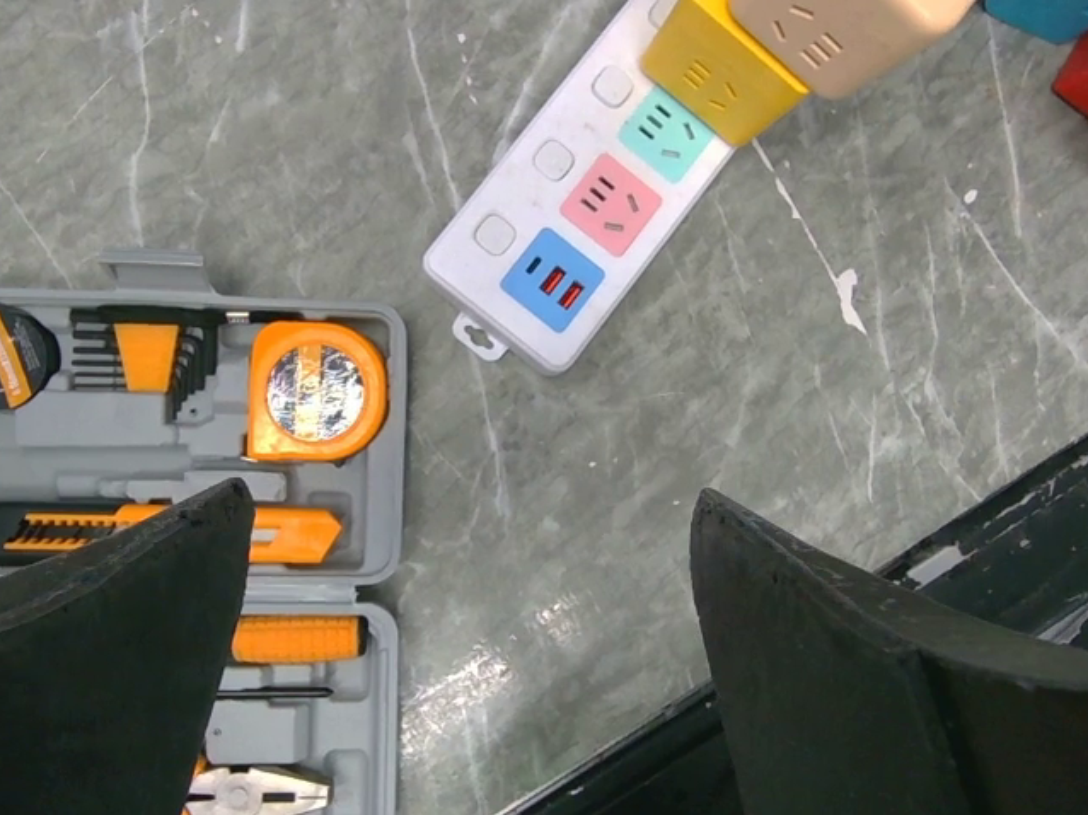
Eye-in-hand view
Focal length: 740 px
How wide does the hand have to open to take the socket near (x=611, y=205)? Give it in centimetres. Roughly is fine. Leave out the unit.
3

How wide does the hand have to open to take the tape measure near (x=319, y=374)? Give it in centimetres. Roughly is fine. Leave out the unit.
6

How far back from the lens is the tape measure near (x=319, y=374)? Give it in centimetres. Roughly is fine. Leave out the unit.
31

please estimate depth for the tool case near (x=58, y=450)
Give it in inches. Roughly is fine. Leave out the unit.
12

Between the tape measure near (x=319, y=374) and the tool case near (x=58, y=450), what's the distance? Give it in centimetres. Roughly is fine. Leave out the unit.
12

